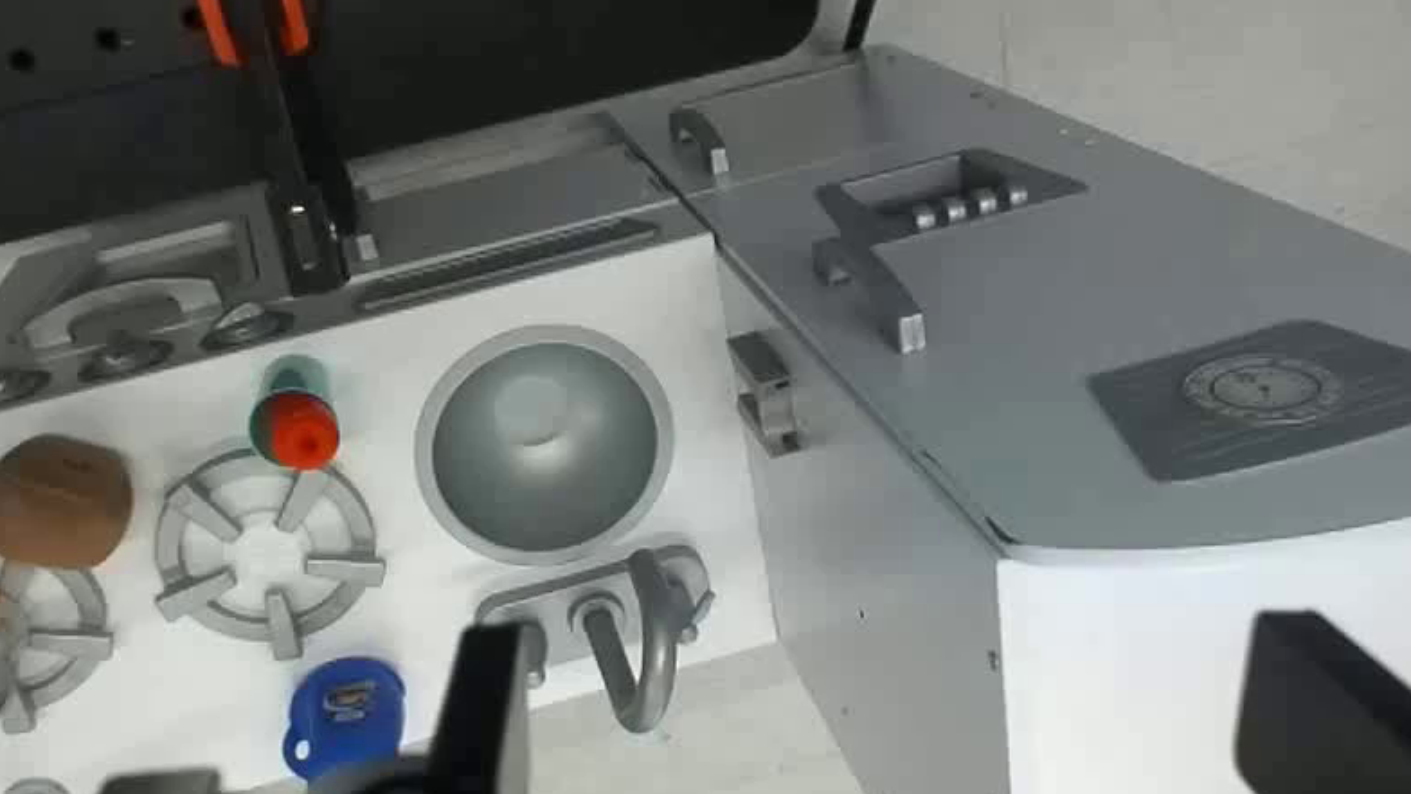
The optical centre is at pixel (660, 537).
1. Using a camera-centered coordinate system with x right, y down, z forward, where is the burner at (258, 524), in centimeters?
[-24.0, -0.7, 79.9]
